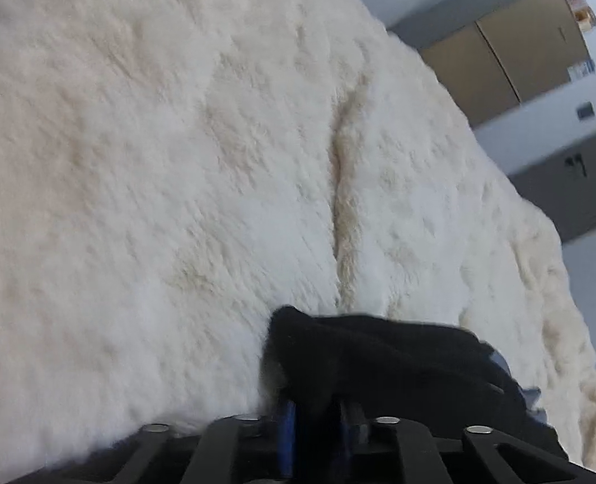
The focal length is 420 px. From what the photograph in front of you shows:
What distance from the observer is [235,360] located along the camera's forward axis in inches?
5.06

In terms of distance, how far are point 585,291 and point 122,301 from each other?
8.732 feet

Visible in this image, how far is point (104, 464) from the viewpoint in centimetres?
6.9

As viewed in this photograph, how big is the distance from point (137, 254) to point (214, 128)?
81 mm

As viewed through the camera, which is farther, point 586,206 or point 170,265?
point 586,206

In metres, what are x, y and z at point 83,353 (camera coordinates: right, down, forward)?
(-0.049, 0.023, 0.084)

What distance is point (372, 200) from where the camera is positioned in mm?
283

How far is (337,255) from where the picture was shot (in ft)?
0.73

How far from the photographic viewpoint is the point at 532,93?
124.6cm

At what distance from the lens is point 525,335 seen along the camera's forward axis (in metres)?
0.53

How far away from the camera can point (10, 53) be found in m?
0.10

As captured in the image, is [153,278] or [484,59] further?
[484,59]

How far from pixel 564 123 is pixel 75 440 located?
2237 millimetres

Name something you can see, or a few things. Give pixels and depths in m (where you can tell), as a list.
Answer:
- small black knitted garment (387, 370)
- cream fluffy blanket (118, 174): 0.117 m

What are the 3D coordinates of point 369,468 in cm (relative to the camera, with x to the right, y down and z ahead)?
(1.6, 4.9, 8.2)

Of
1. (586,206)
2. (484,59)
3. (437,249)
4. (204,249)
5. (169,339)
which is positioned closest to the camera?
(169,339)

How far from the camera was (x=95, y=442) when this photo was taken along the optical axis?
0.244 feet

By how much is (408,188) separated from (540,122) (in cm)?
185.0
